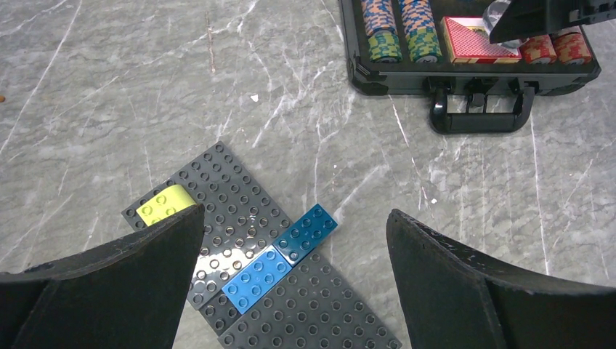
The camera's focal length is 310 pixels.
> Report the depth value at the spot at (53, 175).
Options: 41mm | 347mm | 171mm | 84mm
347mm
> So is the spot at (485, 51) further from the camera than 200mm, would you say?
Options: No | Yes
Yes
> i need the depth for the spot at (574, 227)
Options: 390mm | 2836mm | 756mm | 1464mm
390mm
> Need depth of the spot at (15, 113) from the camera.
Options: 560mm | 365mm
365mm
> Let me know the depth of the spot at (556, 214).
Options: 189mm | 568mm | 272mm | 393mm
393mm
> I want to know how far the spot at (557, 114) is from the camera.
Options: 653mm | 446mm
446mm
